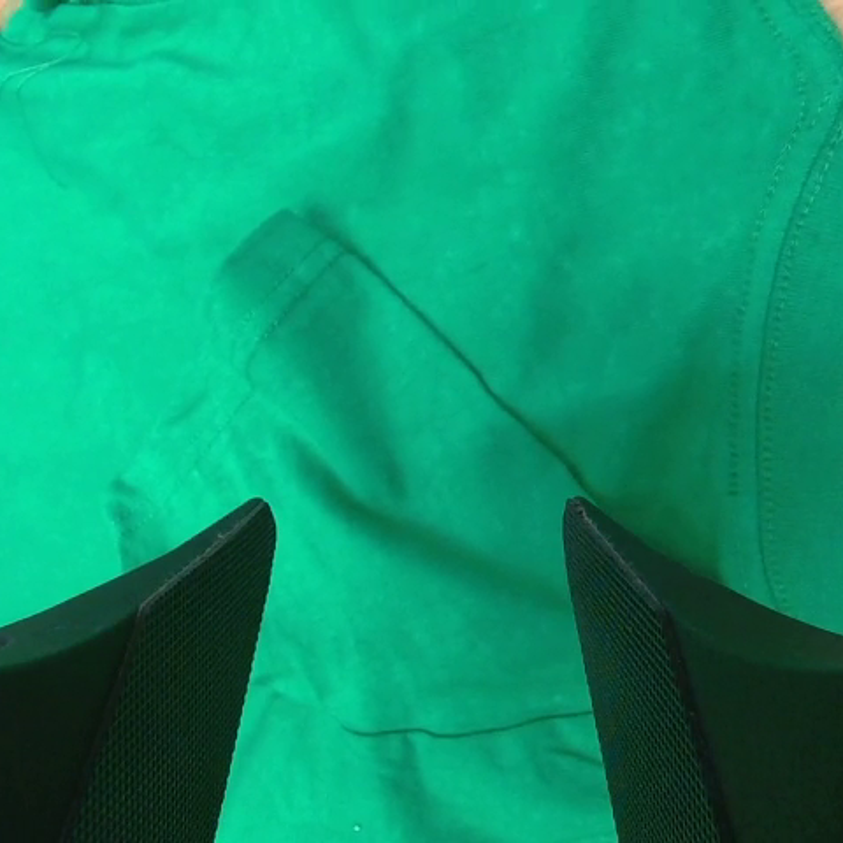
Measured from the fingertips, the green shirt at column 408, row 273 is 0.085 m away.
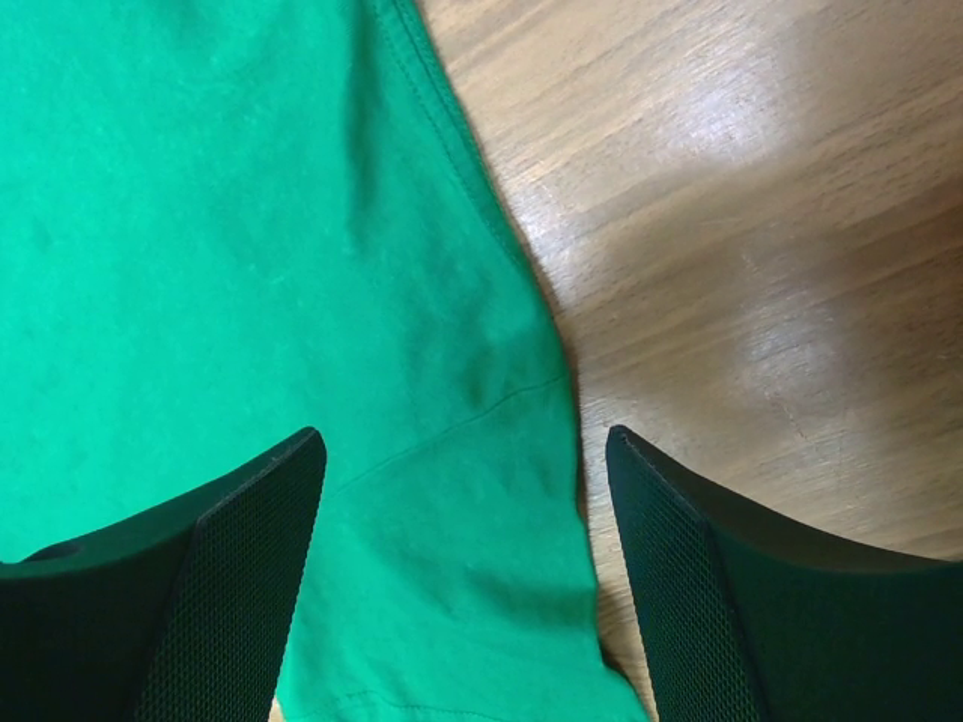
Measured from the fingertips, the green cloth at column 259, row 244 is 0.116 m away.
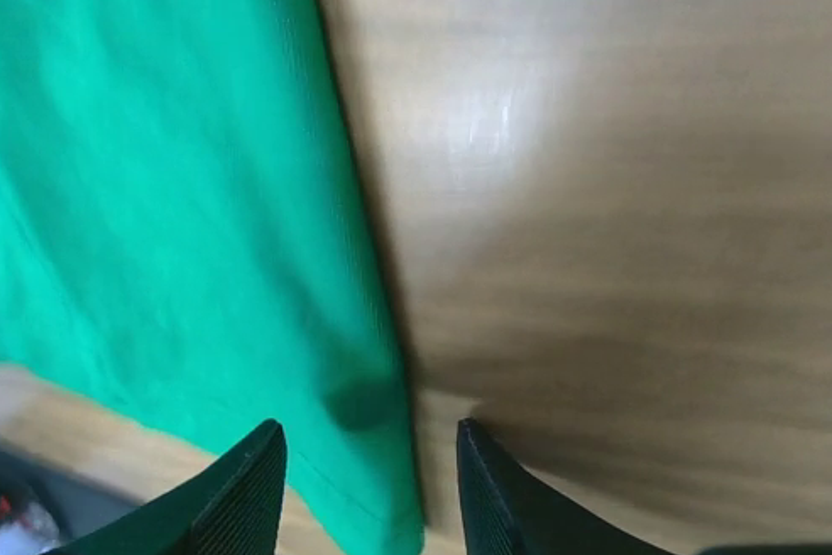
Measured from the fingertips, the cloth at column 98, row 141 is 0.095 m away.
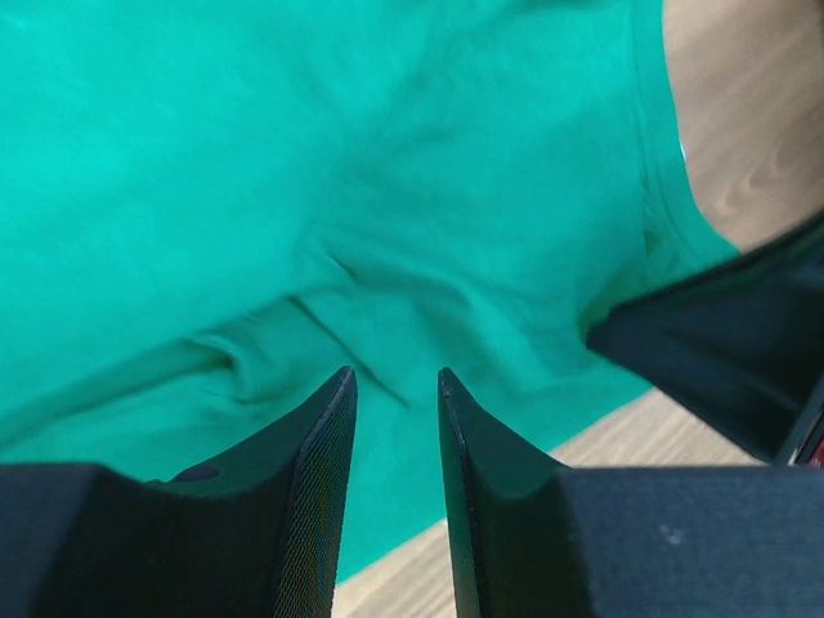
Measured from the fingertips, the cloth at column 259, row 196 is 0.079 m away.
